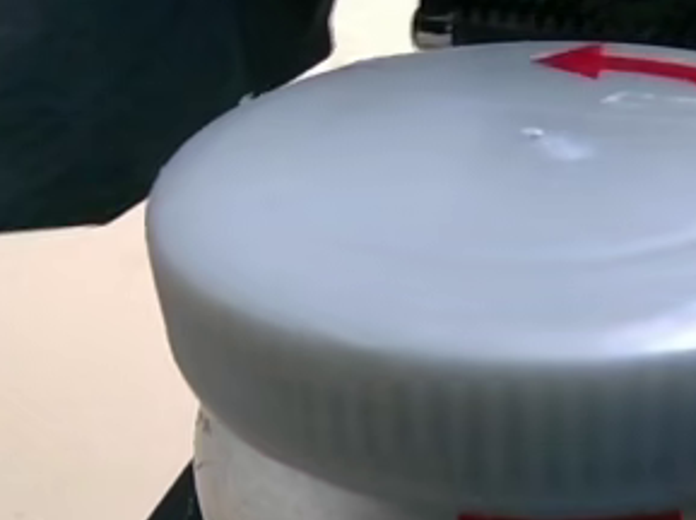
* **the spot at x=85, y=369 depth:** 13 inches
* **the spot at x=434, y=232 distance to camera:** 3 inches
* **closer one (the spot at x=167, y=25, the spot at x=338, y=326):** The spot at x=338, y=326
